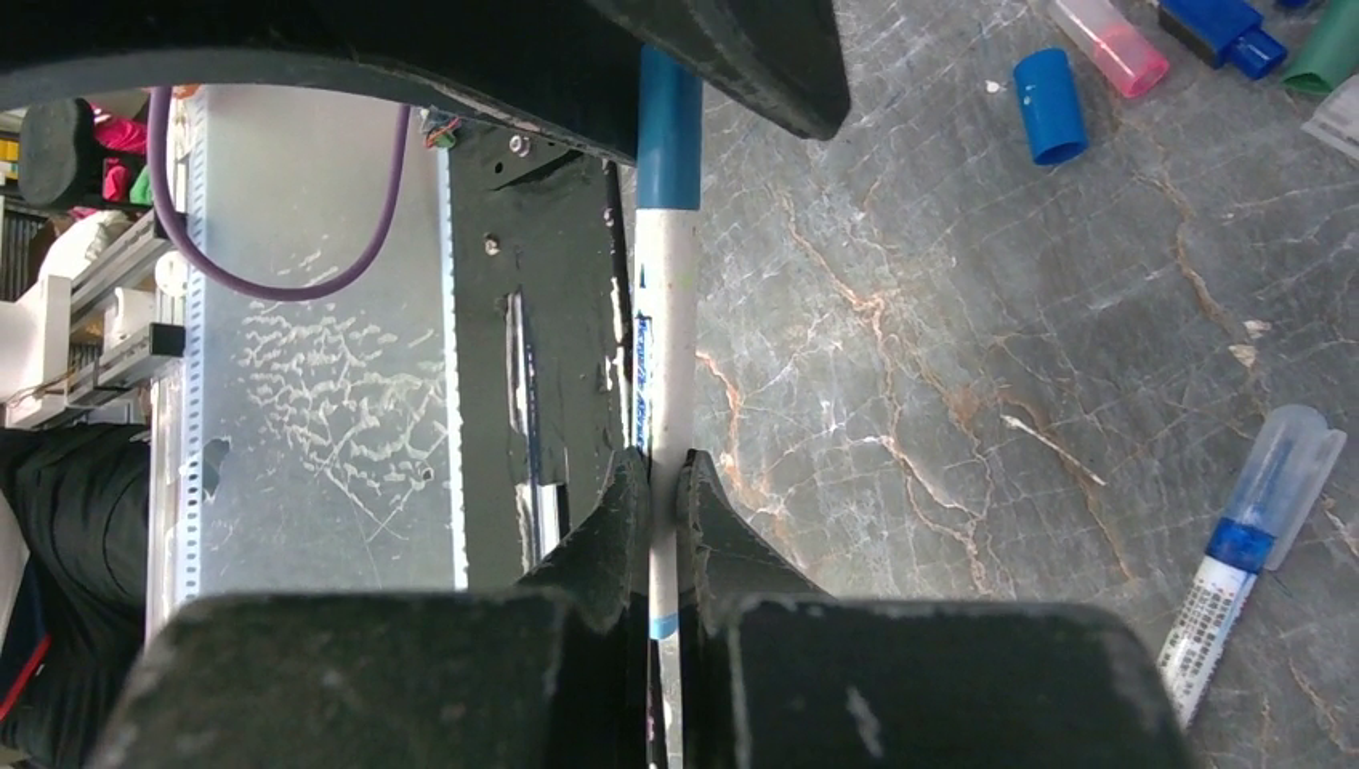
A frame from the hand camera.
I need the length of the blue cap seen at (1045, 84).
Answer: 1.3 inches.
ok so the blue cap seen at (1045, 84) and the pen barrel seen at (1196, 641), which one is further away from the camera in this shot
[a] the blue cap
[b] the pen barrel
Answer: a
I want to know how far the blue cap seen at (1045, 84) is from the pen barrel seen at (1196, 641).
[a] 36.4 inches
[b] 6.3 inches
[c] 20.3 inches
[d] 11.3 inches
Answer: b
